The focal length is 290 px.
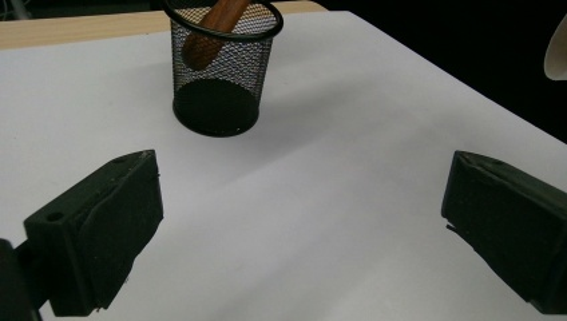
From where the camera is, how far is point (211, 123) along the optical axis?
0.257 metres

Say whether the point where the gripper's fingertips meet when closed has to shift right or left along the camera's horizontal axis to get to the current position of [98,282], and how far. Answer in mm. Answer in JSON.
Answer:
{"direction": "left", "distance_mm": 48}

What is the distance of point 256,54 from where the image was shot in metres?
0.217

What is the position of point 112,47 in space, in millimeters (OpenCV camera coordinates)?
(-187, -124, 315)

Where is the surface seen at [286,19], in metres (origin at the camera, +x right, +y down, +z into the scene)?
(0.005, -0.229, 0.467)

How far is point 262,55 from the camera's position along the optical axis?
22.5 centimetres

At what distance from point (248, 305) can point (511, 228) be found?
152 millimetres

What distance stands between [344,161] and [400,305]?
132 mm

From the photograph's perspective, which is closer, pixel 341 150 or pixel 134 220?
pixel 134 220

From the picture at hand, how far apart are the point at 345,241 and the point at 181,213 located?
0.410 feet

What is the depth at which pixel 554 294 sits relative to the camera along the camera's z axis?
2.39 inches

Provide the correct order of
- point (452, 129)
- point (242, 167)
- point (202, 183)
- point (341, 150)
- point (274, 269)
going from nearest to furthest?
point (274, 269) → point (202, 183) → point (242, 167) → point (341, 150) → point (452, 129)

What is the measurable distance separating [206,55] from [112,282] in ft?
0.585

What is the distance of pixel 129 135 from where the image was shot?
0.793 ft

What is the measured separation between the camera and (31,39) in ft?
1.059

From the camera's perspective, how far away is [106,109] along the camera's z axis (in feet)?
0.837

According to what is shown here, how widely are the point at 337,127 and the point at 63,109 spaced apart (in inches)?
10.05

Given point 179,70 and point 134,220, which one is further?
point 179,70

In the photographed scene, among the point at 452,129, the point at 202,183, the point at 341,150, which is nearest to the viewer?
the point at 202,183

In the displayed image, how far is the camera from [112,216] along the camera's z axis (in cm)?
6.3

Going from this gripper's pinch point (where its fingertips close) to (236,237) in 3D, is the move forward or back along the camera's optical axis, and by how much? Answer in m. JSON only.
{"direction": "forward", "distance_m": 0.094}

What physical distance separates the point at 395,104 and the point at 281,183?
8.44 inches

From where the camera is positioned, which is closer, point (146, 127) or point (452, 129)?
point (146, 127)

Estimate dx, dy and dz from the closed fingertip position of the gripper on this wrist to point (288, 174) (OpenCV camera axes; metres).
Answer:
(-0.006, 0.010, 0.144)

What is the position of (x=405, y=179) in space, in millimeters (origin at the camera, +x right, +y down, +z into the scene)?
(121, 19, 287)

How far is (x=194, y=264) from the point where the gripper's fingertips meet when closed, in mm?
120

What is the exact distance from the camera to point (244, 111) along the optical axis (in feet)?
0.860
